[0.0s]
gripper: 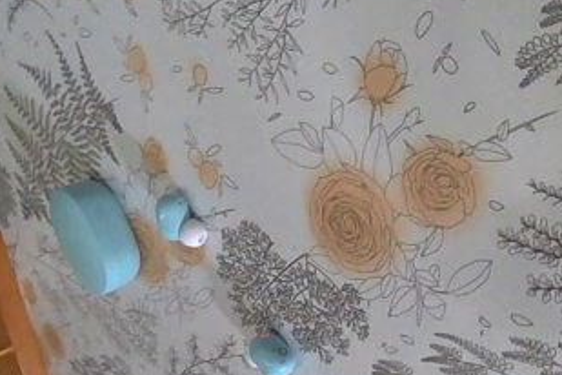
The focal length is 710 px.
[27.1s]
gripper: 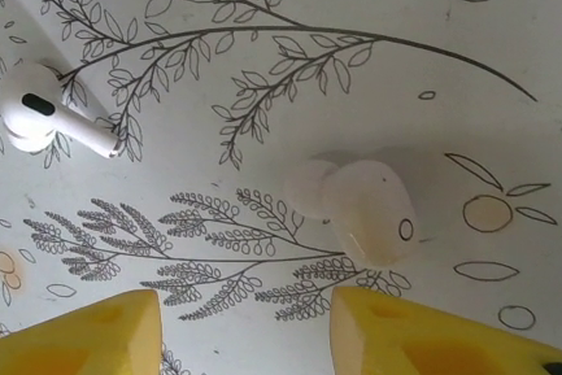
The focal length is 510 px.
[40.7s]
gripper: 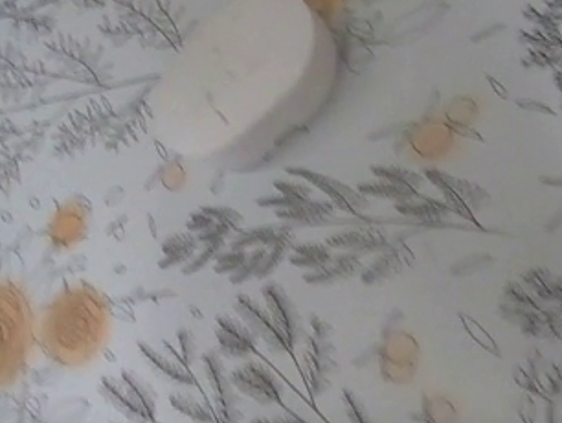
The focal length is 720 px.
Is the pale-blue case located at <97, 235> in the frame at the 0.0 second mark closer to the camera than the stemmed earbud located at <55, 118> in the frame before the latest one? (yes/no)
No
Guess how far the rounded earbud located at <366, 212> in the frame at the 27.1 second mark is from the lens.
3.9 in
